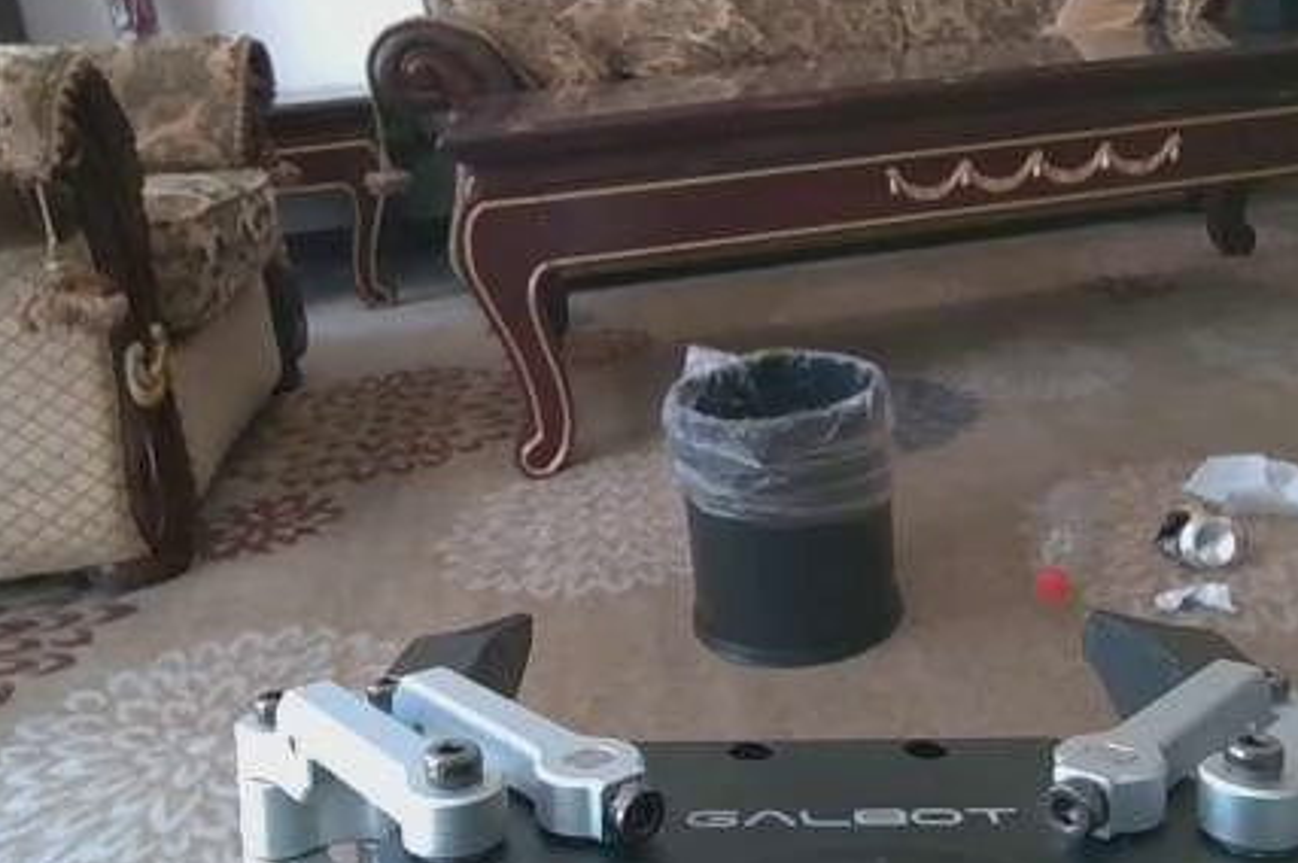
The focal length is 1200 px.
I need the width of the black trash bin.
about 0.198 meters

Tell me the actual length of the black trash bin.
about 0.338 meters

From this vantage point, how far off is the black trash bin?
about 1.123 meters

